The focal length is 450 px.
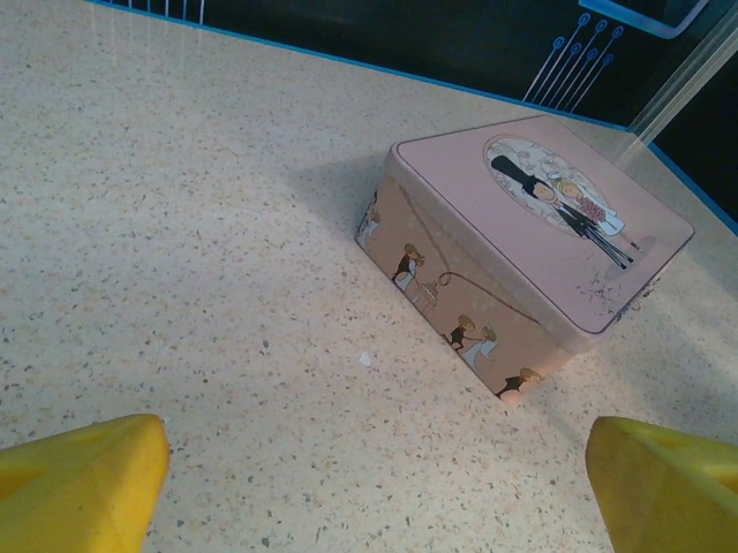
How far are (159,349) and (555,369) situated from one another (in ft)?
0.746

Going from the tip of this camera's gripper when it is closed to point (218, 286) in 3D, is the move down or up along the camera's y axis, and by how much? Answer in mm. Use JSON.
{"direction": "up", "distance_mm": 28}

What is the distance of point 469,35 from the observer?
62.7cm

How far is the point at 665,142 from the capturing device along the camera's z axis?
0.815 metres

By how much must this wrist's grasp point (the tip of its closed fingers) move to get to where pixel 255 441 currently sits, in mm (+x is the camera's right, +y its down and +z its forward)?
(-60, 51, 137)

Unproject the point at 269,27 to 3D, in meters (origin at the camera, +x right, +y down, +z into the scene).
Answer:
(-0.123, -0.308, 0.550)

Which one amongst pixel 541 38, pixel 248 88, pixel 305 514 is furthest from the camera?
pixel 541 38

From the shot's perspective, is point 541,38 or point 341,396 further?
point 541,38

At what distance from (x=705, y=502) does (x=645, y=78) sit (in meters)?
0.908

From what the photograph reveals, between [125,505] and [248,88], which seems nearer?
[125,505]

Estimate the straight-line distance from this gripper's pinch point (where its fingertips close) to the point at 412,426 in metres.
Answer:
0.184

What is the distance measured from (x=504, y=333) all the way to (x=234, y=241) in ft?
0.625

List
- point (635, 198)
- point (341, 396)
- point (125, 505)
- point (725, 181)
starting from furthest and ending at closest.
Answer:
point (725, 181)
point (635, 198)
point (341, 396)
point (125, 505)

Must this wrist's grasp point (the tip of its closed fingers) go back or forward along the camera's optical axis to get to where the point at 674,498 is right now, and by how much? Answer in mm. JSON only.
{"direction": "back", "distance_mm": 25}

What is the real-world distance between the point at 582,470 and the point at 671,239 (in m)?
0.201

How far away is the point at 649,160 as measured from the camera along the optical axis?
2.403ft

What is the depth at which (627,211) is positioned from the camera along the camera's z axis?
0.364m

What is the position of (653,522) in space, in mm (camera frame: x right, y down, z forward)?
(47, 41, 73)

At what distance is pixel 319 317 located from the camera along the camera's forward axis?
0.969 feet

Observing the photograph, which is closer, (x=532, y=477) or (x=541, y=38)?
(x=532, y=477)

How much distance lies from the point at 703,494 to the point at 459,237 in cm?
22.2

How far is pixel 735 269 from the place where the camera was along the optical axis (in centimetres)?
57.6

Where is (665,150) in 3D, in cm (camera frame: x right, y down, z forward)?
(54.5, -23.1, 81.5)

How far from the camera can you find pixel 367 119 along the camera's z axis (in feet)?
1.602

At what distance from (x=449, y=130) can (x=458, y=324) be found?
0.318 m

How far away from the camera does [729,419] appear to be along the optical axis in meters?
0.374

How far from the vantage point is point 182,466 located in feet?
0.692
